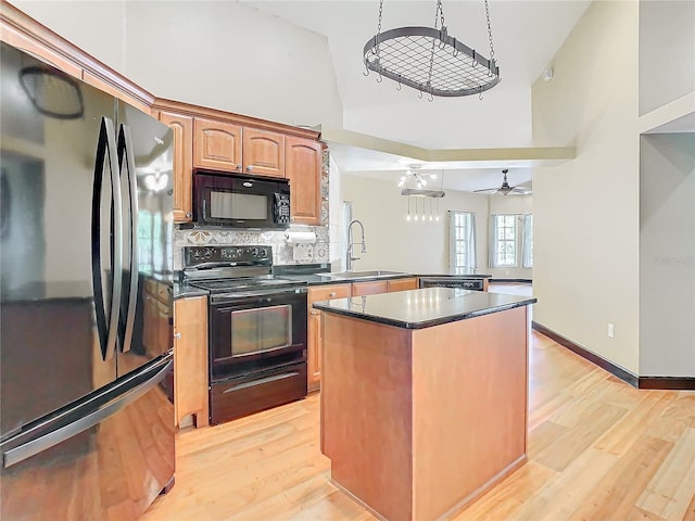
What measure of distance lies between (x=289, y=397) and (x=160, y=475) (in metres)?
1.28

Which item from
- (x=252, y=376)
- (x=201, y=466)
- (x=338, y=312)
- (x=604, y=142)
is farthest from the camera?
(x=604, y=142)

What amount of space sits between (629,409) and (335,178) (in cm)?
337

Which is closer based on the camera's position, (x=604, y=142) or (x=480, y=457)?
(x=480, y=457)

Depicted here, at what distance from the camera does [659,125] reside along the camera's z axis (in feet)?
9.98

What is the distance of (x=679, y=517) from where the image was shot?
1768 millimetres

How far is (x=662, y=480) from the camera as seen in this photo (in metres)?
2.03

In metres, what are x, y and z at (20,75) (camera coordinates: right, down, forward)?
(-0.95, -0.54, 1.13)

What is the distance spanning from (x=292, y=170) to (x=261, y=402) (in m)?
2.00

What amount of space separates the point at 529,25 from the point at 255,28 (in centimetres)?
283

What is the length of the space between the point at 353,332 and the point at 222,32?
3246mm

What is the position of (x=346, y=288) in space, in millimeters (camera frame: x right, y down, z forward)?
(-5, 243, 3420)

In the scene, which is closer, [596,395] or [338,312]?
[338,312]

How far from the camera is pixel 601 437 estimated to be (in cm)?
248

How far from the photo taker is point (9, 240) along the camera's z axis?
110cm

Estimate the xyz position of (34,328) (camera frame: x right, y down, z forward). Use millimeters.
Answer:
(-949, 206, 1182)

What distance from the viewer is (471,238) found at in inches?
443

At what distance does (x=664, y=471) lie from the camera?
2.11 m

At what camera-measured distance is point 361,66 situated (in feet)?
15.4

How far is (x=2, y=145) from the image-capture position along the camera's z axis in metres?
1.08

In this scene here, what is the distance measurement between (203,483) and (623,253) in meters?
3.79

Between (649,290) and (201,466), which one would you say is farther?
(649,290)

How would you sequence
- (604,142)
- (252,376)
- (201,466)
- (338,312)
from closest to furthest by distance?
(338,312) → (201,466) → (252,376) → (604,142)
